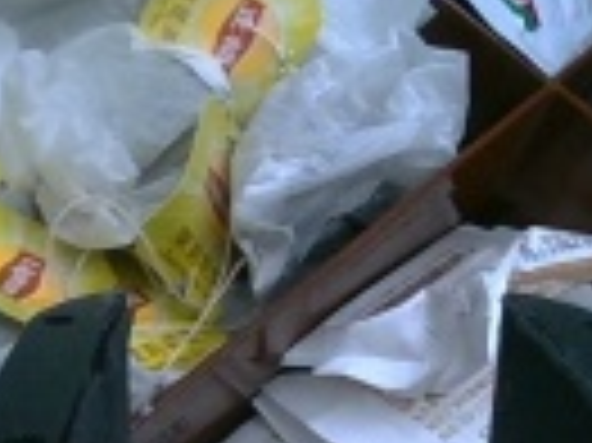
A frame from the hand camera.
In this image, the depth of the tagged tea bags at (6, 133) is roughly 154 millimetres.
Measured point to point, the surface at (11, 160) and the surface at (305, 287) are 51 millimetres apart.
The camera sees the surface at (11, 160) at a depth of 154 millimetres.
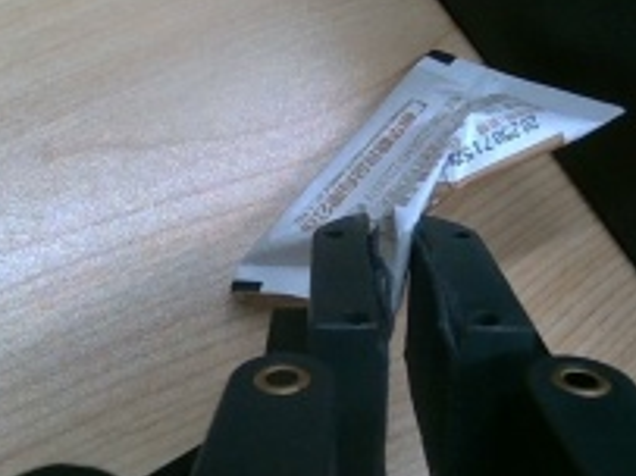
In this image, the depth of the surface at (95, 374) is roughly 115 millimetres.
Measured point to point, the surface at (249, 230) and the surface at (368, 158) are 26 millimetres apart.
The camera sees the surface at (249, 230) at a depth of 128 millimetres.
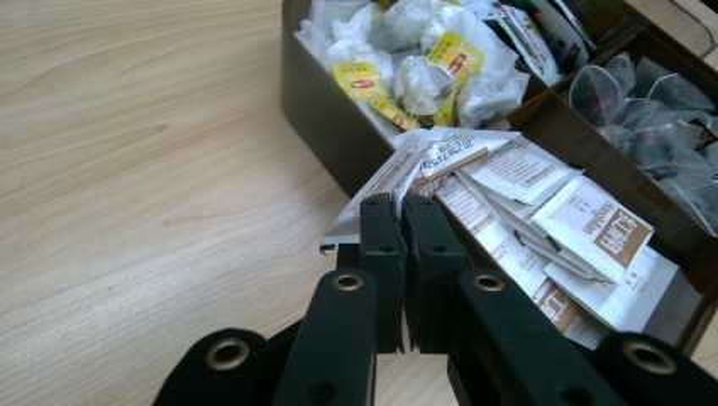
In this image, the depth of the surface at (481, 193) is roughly 211 millimetres.
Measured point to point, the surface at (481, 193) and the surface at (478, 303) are 157 millimetres apart.
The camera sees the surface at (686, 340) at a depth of 176 millimetres.
